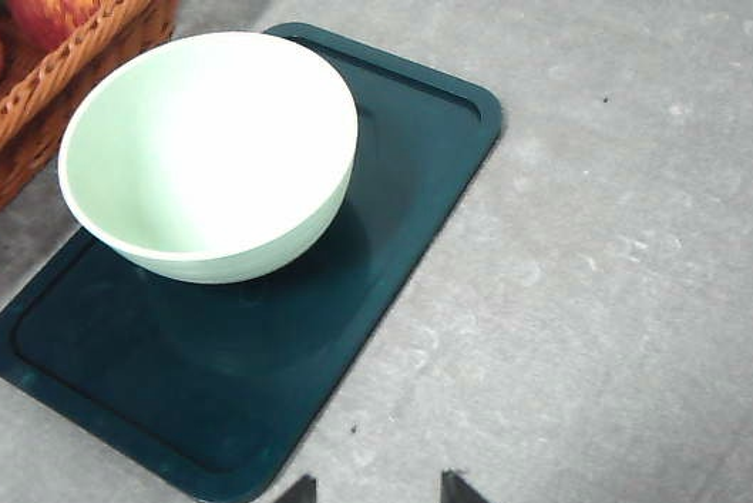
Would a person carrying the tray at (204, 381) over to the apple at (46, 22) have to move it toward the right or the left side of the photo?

Left.

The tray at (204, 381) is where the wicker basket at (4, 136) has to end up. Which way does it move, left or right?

Right.

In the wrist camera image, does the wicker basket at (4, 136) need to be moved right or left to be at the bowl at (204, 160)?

Right.

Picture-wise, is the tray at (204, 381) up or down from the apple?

Down.

